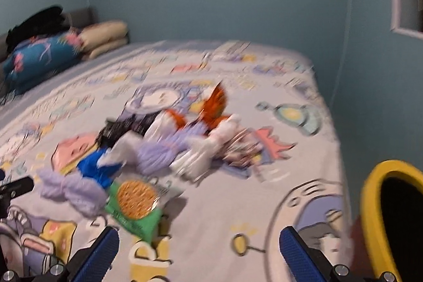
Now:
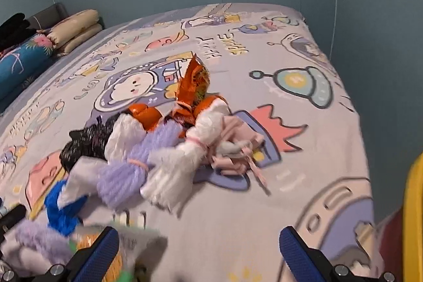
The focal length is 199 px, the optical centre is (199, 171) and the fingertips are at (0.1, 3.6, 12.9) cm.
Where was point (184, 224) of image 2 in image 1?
[201, 191]
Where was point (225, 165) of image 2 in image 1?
[234, 158]
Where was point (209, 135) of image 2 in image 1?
[227, 134]
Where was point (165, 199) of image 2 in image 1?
[191, 170]
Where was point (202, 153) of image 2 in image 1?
[219, 147]
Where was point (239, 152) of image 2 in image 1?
[246, 149]
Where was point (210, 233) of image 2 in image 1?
[219, 198]
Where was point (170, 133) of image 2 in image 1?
[198, 130]
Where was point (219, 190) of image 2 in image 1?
[228, 173]
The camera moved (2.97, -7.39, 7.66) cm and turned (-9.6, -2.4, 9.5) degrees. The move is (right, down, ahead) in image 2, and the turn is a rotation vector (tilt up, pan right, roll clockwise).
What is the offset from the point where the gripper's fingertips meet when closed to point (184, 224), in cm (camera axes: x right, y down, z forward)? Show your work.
Same point in image 1: (201, 191)
Lens distortion: small
Without the rotation = (201, 191) rotated by (9.6, 2.4, -9.5) degrees = (210, 156)
Parallax in y = 156 - 224 = -68 px
Pixels from centre = 156 - 171 = -15 px
Depth = (focal length * move down - pixels from centre * move ahead) / parallax = (199 * (-7.39) - (-15) * 7.66) / (-68) = (-1470.61 - (-114.9)) / (-68) = -1355.71 / (-68) = 19.9 cm
Right of the camera ~ -1.6 cm
Down from the camera ~ 5.5 cm
From the fingertips = (right, down, depth) - fingertips = (-1.6, 5.5, 19.9) - (0.1, 3.6, 12.9) = (-1.7, 1.9, 7.0) cm
Between the fingers? no
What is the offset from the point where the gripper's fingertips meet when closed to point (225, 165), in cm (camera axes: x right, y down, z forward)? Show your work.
Same point in image 1: (234, 158)
Lens distortion: small
Without the rotation = (234, 158) rotated by (9.6, 2.4, -9.5) degrees = (238, 117)
Parallax in y = 117 - 165 = -48 px
Pixels from centre = 117 - 171 = -54 px
Depth = (focal length * move down - pixels from centre * move ahead) / parallax = (199 * (-7.39) - (-54) * 7.66) / (-48) = (-1470.61 - (-413.64)) / (-48) = -1056.97 / (-48) = 22.0 cm
Right of the camera = (x - centre x) * depth / focal length = (225 - 199) * 22.0 / 199 = 2.9 cm
Down from the camera = (y - centre y) * depth / focal length = (165 - 171) * 22.0 / 199 = -0.7 cm
From the fingertips = (right, down, depth) - fingertips = (2.9, -0.7, 22.0) - (0.1, 3.6, 12.9) = (2.8, -4.3, 9.1) cm
Between the fingers? no
